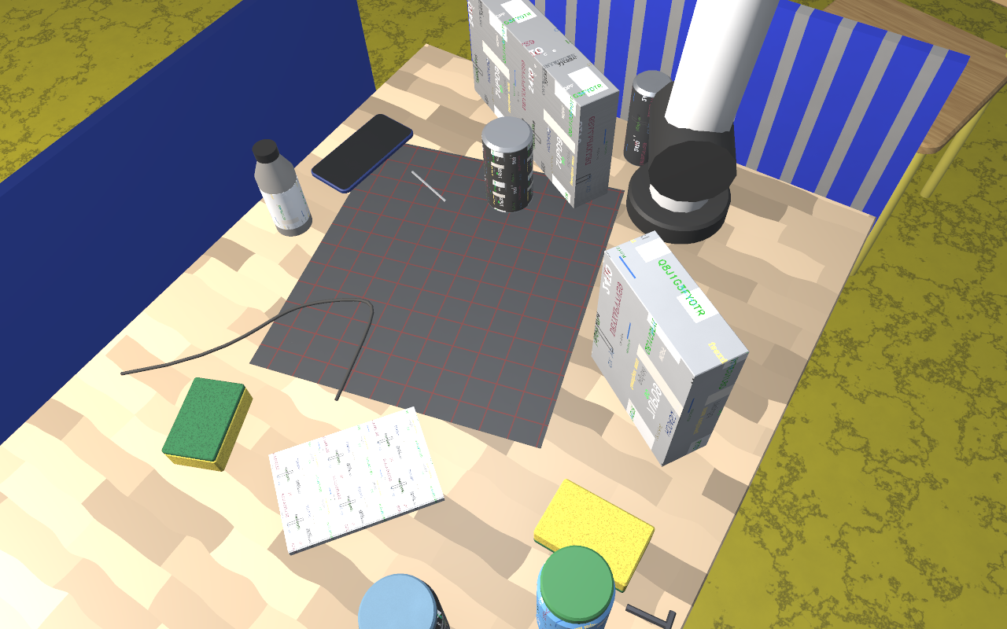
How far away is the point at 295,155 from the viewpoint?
52.79 inches

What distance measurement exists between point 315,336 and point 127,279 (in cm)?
38.6

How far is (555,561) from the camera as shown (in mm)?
652

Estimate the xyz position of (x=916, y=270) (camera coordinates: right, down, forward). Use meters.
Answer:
(1.076, -0.116, 1.969)

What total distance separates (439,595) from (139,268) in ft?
2.334

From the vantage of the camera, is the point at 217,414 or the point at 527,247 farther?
the point at 527,247

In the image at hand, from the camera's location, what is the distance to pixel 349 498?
32.17 inches

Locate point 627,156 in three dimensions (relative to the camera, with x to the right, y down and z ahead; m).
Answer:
(0.178, -0.228, 1.087)

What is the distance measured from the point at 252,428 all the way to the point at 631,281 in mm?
472

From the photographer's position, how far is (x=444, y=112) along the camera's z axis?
1171 mm

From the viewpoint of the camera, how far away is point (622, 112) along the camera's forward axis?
4.366 feet

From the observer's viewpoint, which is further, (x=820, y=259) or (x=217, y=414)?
(x=820, y=259)

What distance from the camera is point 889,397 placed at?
176.7cm

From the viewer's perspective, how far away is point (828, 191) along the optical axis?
1.213 metres

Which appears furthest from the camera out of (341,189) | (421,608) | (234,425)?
(341,189)

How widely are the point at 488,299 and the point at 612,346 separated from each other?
0.662ft

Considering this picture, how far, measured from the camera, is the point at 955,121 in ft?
5.310
